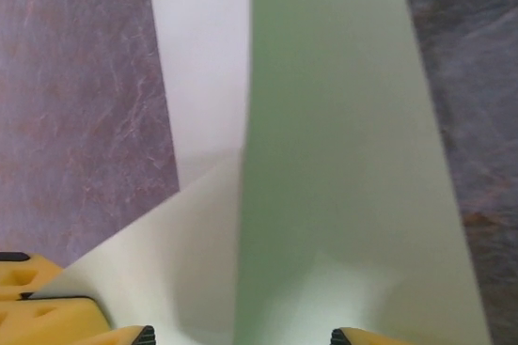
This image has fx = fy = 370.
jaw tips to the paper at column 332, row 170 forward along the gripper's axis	2.6 cm
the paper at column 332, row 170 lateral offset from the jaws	2.4 cm to the right
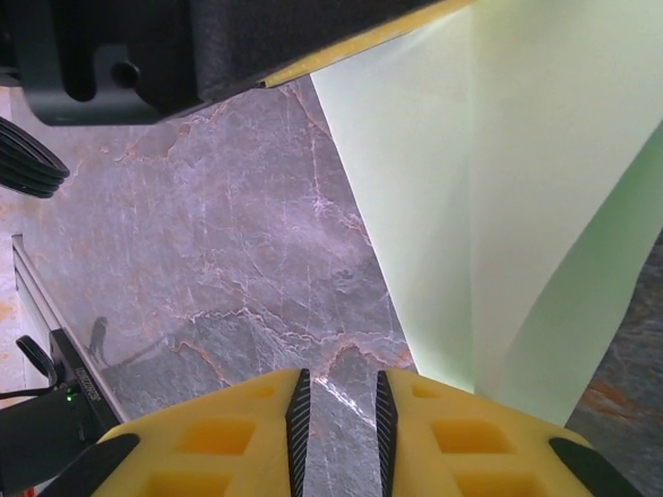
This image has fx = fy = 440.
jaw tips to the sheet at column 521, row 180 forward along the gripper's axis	1.5 cm
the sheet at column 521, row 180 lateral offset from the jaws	3.5 cm to the right
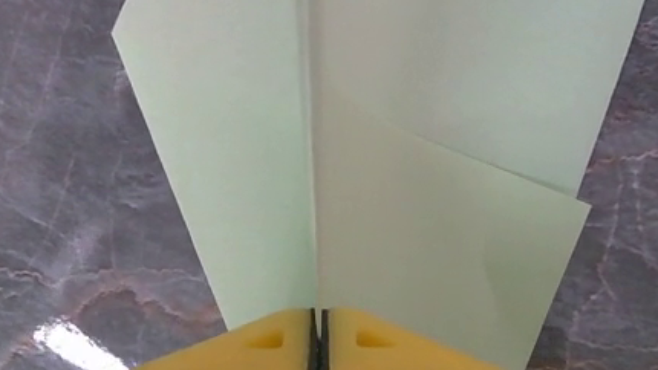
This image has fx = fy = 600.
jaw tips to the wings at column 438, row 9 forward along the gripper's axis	4.3 cm
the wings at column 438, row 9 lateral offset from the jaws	2.2 cm to the right
